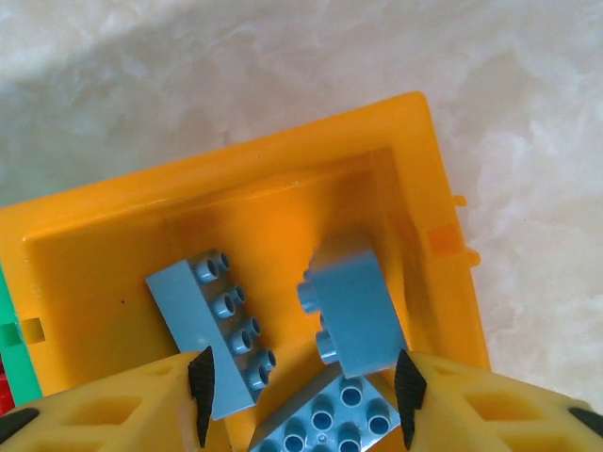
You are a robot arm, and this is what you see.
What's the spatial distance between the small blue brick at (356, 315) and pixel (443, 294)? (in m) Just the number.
0.040
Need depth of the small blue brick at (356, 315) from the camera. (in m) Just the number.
0.122
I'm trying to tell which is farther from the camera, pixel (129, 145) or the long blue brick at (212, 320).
pixel (129, 145)
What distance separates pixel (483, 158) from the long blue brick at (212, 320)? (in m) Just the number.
0.129
